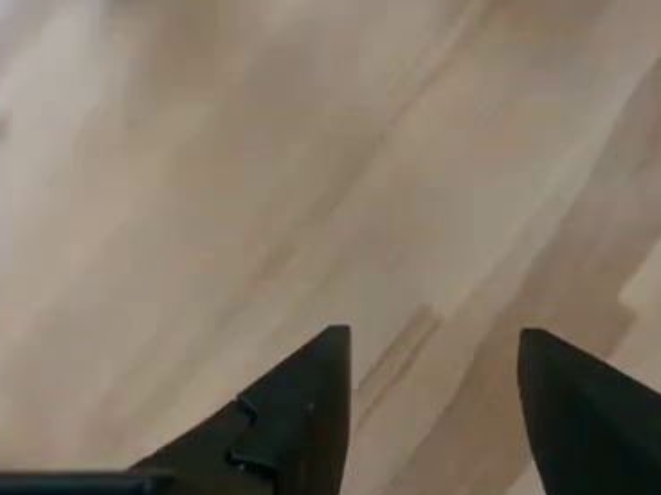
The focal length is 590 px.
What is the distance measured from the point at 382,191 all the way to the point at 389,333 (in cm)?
5.8

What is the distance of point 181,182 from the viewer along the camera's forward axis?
0.256 meters

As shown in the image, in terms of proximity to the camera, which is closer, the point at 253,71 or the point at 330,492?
the point at 330,492

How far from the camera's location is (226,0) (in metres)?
0.265

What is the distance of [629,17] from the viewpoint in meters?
0.229

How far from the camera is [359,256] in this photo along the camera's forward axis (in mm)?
236

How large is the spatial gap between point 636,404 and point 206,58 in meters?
0.236

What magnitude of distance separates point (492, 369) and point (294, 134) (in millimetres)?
126

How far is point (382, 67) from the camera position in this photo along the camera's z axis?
0.809 ft

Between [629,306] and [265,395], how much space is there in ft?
0.603

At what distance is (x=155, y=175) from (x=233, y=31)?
2.82 inches

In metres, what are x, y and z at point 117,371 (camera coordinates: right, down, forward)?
(-0.086, 0.051, 0.248)

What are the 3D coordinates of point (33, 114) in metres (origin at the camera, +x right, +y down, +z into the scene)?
(-0.131, -0.059, 0.274)

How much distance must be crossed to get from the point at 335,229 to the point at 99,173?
0.107 m

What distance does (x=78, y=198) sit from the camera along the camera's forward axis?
26.3 centimetres

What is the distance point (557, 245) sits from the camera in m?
0.222

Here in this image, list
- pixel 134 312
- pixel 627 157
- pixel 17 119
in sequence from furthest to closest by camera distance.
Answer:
pixel 17 119 > pixel 134 312 > pixel 627 157

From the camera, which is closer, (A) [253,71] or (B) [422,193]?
(B) [422,193]

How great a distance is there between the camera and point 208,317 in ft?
0.802

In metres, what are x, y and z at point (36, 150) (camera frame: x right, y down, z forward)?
(-0.128, -0.043, 0.271)

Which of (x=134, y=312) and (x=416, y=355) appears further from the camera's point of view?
(x=134, y=312)

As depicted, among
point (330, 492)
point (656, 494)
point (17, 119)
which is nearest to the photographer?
point (656, 494)

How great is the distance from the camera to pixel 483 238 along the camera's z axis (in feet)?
0.747
